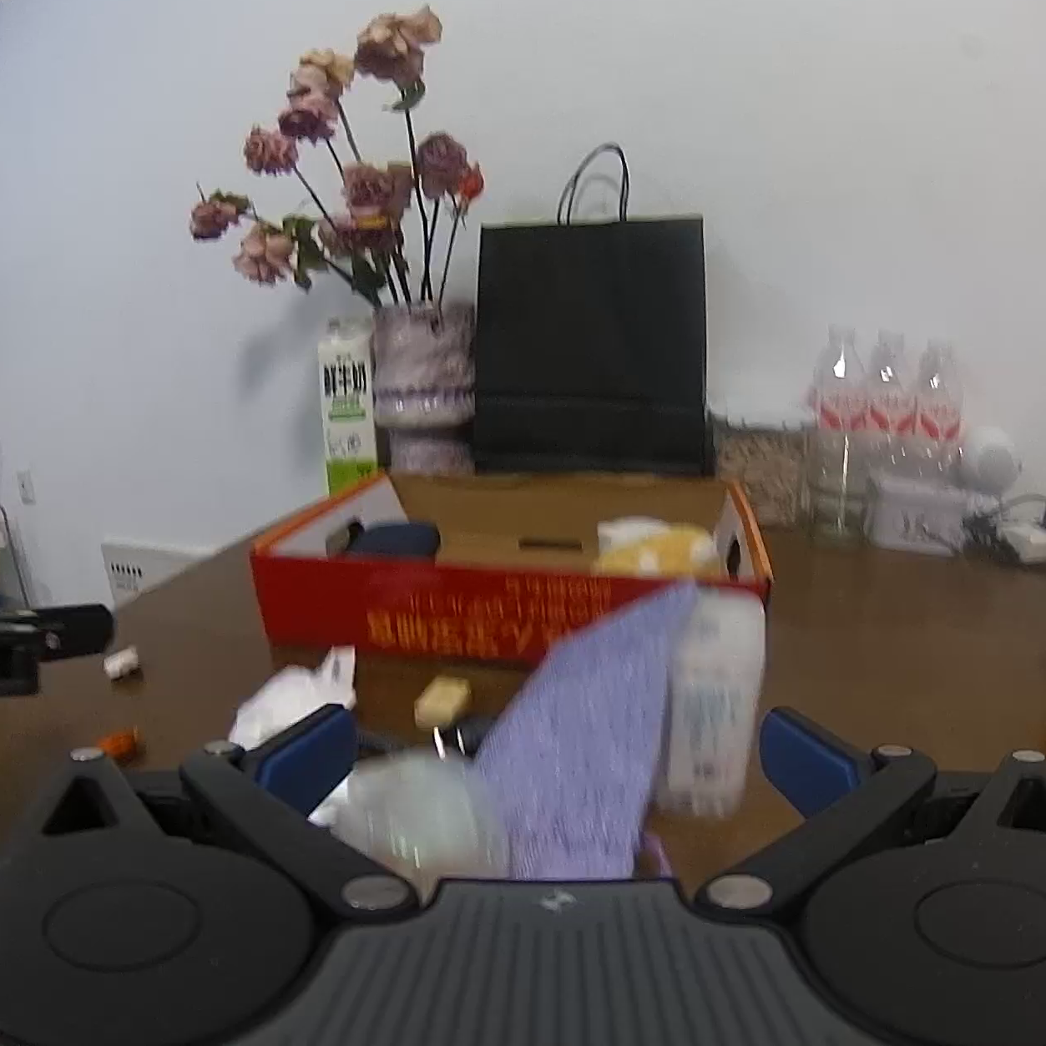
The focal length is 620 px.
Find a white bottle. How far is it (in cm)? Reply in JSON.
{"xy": [714, 713], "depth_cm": 23.7}
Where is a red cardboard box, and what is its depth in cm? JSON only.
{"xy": [513, 621], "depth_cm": 35.8}
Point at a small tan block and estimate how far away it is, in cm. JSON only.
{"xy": [444, 698], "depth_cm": 32.8}
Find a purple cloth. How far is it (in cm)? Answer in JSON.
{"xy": [584, 730], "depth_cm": 23.6}
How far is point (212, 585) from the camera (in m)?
0.507
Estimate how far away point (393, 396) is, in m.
0.692
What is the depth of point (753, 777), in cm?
27.8
